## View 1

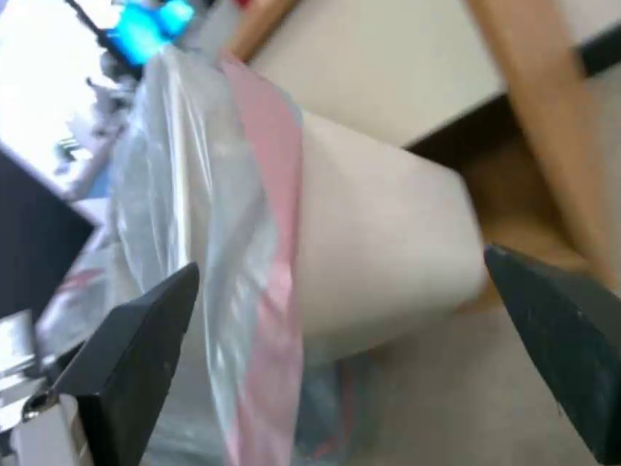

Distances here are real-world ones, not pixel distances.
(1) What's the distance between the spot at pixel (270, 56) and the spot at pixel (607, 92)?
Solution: 52.4 centimetres
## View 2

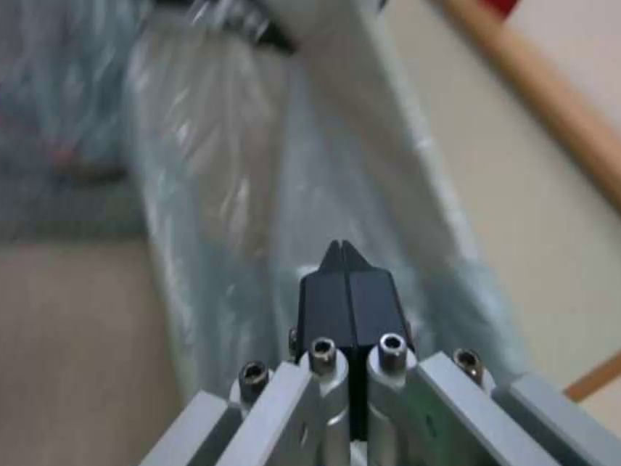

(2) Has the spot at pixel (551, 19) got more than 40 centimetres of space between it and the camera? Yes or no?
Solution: Yes
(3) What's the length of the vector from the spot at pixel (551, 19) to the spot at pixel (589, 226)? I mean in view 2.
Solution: 45.8 centimetres
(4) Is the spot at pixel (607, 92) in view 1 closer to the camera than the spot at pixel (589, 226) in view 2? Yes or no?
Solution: No
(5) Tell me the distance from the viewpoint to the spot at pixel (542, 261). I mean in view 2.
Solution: 34.8 centimetres
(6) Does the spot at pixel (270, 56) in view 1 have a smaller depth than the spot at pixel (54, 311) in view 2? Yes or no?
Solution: Yes
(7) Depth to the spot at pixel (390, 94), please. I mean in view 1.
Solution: 36.2 centimetres
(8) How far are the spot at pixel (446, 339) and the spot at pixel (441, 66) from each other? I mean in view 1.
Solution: 33.3 centimetres
